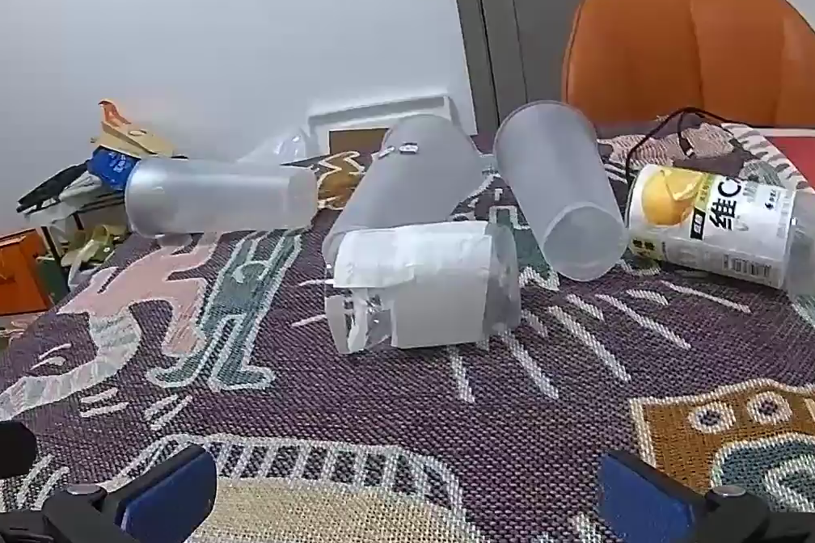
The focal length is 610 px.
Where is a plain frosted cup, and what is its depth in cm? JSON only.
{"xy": [548, 160], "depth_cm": 39.6}
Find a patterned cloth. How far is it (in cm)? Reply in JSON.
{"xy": [427, 484], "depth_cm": 25.4}
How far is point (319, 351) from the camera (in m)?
0.36
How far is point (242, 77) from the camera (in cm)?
183.3
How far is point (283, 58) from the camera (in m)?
1.79
